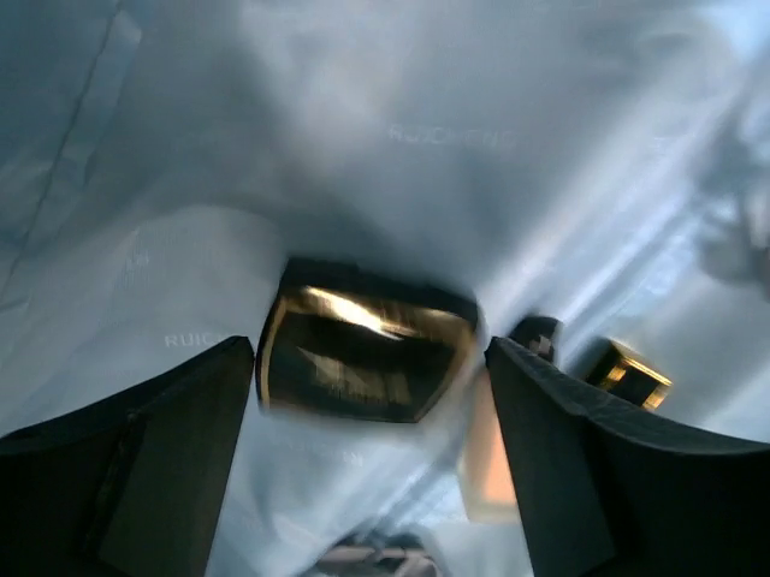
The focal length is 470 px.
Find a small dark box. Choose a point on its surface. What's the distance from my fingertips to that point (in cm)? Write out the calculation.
Where the fingertips would meet: pixel (369, 346), depth ≈ 14.9 cm
Small dark box: pixel (362, 354), depth ≈ 16.4 cm
Ahead = object depth − fingertip depth = 16.4 − 14.9 = 1.5 cm
Right of the fingertips ≈ -0.3 cm
Down from the fingertips ≈ 0.4 cm
Straight-line distance = √(ahead² + right² + down²) = √(1.5² + (-0.3)² + 0.4²) = 1.6 cm
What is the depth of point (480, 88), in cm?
16.2
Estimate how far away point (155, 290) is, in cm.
17.6
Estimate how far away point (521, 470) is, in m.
0.116
